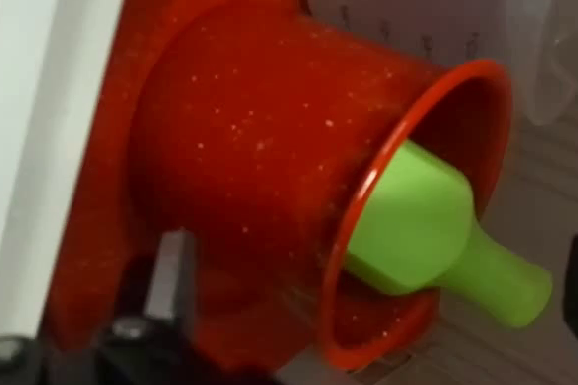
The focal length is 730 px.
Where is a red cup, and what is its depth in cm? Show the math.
Position in the image: (283, 106)
Endpoints: (279, 295), (344, 34)
Size in pixels = √((344 − 279)² + (295 − 34)²) = 269 px
Actual size ≈ 7.5 cm
Depth = focal length × actual size ÷ size in pixels = 730 × 7.5 ÷ 269 = 20.4 cm
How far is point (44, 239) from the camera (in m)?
0.160
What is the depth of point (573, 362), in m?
0.367
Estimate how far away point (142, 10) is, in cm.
20.0
